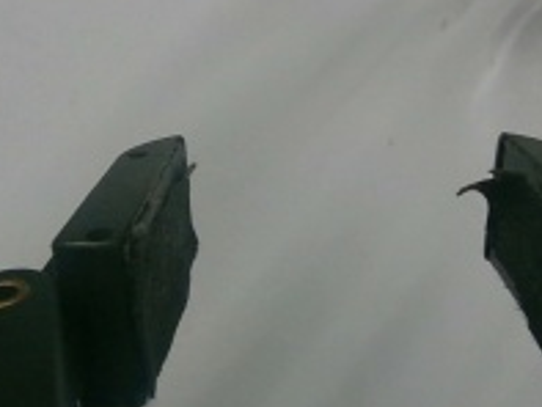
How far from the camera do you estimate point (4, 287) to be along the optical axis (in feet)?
0.247

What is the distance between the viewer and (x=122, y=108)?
210mm

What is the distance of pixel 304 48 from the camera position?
21.7cm

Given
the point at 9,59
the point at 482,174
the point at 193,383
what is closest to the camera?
the point at 193,383

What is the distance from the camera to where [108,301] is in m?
0.076

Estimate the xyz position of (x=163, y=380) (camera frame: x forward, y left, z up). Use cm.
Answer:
(17.6, 3.1, -5.2)

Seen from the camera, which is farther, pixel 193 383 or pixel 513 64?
pixel 513 64

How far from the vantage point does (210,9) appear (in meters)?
0.224

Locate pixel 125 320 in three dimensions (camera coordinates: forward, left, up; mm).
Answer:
(77, 18, -15)

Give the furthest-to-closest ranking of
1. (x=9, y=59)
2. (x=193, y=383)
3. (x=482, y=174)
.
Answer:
(x=9, y=59)
(x=482, y=174)
(x=193, y=383)

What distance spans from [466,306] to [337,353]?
0.139ft

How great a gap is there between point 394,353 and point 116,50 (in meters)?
0.143

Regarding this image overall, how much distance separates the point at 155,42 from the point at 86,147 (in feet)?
0.154

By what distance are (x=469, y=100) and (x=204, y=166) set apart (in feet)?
0.312

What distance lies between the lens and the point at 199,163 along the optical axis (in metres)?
0.201

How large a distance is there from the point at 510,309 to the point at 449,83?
0.267ft

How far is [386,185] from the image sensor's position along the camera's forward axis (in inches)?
7.73

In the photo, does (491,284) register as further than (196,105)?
No

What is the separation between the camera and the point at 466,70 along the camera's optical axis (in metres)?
0.211

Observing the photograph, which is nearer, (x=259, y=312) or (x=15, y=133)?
(x=259, y=312)

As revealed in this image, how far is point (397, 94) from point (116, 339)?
15.6cm

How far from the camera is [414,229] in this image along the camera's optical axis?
0.625 ft

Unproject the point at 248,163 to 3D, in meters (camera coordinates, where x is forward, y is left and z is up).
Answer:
(0.201, 0.007, 0.013)
